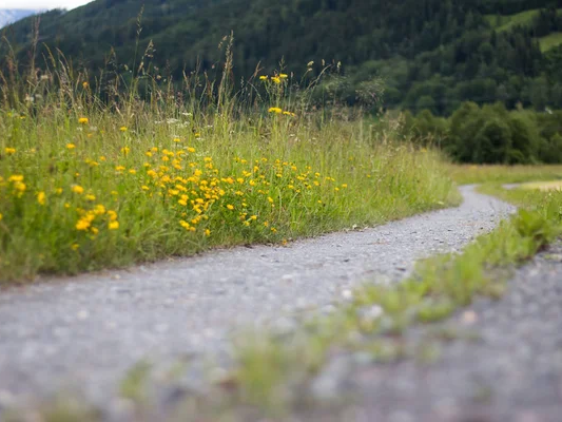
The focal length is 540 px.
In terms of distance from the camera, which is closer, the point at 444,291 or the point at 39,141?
the point at 444,291

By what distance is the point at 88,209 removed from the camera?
523cm

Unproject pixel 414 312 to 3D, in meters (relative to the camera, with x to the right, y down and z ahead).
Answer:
(0.79, 0.60, 3.22)

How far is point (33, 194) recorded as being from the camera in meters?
5.07

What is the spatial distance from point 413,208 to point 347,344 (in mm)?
10577

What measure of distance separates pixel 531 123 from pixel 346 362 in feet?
263

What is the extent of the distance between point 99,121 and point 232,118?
90.4 inches

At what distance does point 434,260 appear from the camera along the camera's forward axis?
4.49 m

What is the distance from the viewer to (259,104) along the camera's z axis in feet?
30.9

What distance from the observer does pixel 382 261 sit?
5.64 metres

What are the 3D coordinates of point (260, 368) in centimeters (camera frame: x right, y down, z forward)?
(-9, 70, 242)

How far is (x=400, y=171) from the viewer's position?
13.5m

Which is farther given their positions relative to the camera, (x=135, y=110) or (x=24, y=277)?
(x=135, y=110)

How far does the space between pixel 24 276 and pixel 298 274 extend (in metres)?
2.33

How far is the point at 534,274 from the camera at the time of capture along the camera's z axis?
4.12 meters

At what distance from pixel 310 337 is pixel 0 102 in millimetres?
5371

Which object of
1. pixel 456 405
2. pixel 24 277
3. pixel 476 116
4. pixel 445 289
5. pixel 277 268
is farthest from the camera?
pixel 476 116

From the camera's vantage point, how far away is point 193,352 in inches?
113

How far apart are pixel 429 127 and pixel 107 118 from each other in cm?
6612

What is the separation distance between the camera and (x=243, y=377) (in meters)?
2.41

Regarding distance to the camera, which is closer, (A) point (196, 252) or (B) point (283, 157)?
(A) point (196, 252)

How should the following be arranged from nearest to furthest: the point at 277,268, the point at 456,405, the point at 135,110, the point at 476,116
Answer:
the point at 456,405 < the point at 277,268 < the point at 135,110 < the point at 476,116

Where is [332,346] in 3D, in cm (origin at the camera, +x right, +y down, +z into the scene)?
(27, 70, 283)
